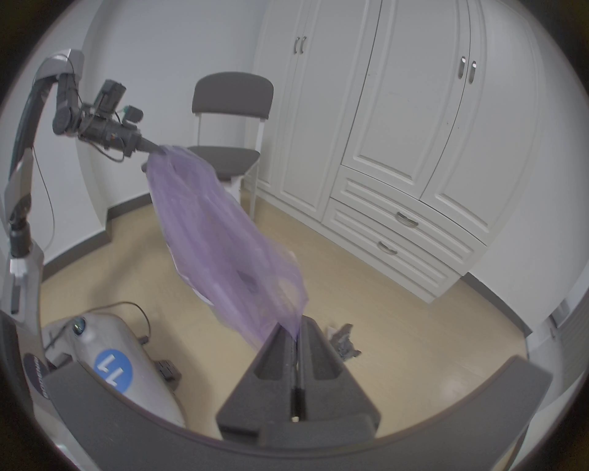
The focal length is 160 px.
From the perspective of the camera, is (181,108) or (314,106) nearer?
(314,106)

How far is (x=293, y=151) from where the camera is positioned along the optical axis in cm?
86.3

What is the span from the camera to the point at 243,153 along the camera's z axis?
594 mm

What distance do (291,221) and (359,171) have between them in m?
0.54

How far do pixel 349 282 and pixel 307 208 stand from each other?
508mm

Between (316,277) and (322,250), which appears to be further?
(322,250)

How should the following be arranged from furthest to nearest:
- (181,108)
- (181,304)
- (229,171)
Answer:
(181,108) → (181,304) → (229,171)

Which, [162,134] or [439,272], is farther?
[162,134]

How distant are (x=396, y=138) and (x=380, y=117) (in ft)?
0.38

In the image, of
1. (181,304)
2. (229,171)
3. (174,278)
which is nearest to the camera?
(229,171)

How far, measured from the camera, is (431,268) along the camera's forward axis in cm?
61.7

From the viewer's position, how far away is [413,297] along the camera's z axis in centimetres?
72.3

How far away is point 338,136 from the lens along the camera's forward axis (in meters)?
0.68

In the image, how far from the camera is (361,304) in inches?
25.65

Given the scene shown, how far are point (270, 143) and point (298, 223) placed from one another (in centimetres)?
56.0

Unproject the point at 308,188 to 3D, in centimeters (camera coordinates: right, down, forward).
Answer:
(8.1, -28.0, 91.5)

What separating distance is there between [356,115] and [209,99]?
671 mm

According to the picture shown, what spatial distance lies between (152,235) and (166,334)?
587mm

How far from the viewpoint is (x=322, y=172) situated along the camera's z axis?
811 mm

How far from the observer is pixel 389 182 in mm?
621

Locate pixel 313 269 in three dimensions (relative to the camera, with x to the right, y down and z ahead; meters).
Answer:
(0.092, 0.167, 0.770)

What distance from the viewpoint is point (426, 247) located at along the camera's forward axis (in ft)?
1.99

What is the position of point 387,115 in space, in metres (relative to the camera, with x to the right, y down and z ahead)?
(0.385, -0.496, 0.500)
